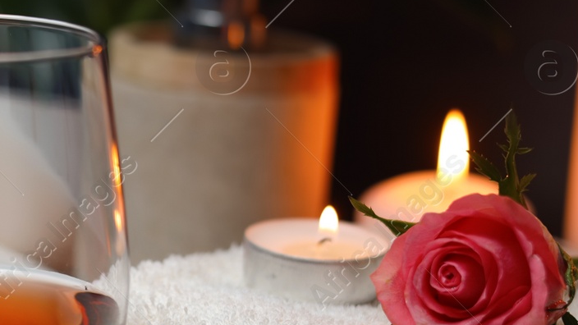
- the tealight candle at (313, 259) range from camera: 46.6 centimeters
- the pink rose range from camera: 42.2 centimeters
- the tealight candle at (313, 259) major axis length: 3.8 centimeters
